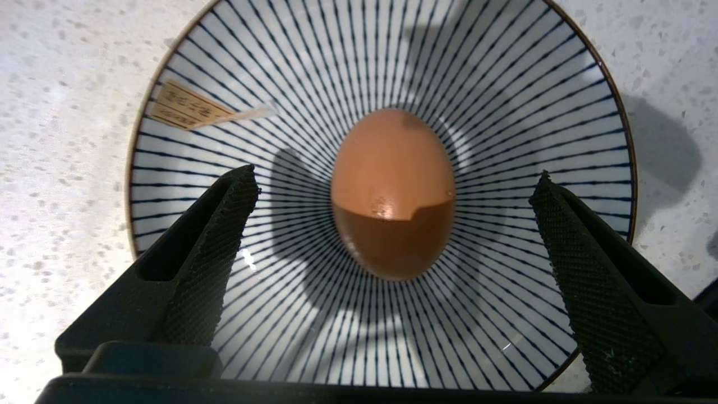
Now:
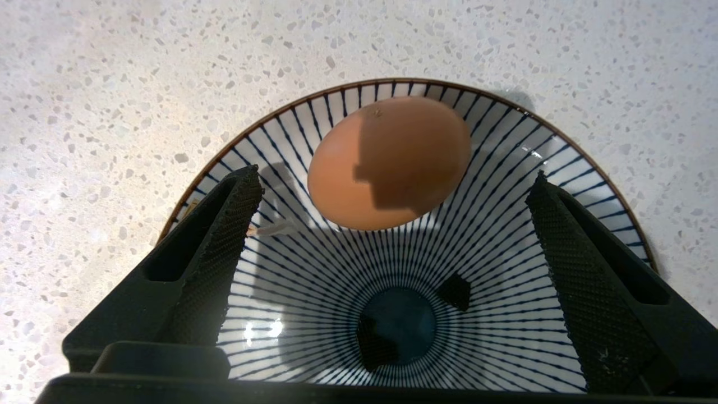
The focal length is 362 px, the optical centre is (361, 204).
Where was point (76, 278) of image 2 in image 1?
[86, 160]
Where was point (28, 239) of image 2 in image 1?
[37, 125]
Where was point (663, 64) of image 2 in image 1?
out of view
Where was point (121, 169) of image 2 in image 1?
[112, 53]
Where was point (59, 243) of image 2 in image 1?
[65, 129]
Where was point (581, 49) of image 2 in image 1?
out of view
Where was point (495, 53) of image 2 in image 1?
out of view
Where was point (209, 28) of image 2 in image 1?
out of view
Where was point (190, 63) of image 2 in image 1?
out of view
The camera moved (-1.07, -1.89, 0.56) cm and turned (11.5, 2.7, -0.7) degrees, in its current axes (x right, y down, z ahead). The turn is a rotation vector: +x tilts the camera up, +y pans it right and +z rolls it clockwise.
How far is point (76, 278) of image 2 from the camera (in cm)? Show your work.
Same point in image 1: (86, 160)
Lens distortion: small
With the camera's turn undone = (86, 160) rotated by (-11.5, -2.7, 0.7) degrees = (60, 229)
Disparity in y = 229 - 278 = -49 px
Pixels from centre = 229 - 204 = 25 px
Depth = (focal length * move down - pixels from centre * move ahead) / disparity = (362 * (-1.89) - 25 * 0.56) / (-49) = (-684.18 - 14) / (-49) = -698.18 / (-49) = 14.2 cm
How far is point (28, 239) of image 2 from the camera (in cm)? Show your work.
Same point in image 1: (37, 125)
Lens distortion: small
With the camera's turn undone = (37, 125) rotated by (-11.5, -2.7, 0.7) degrees = (14, 193)
Disparity in y = 193 - 239 = -46 px
Pixels from centre = 193 - 204 = -11 px
Depth = (focal length * move down - pixels from centre * move ahead) / disparity = (362 * (-1.89) - (-11) * 0.56) / (-46) = (-684.18 - (-6.16)) / (-46) = -678.02 / (-46) = 14.7 cm
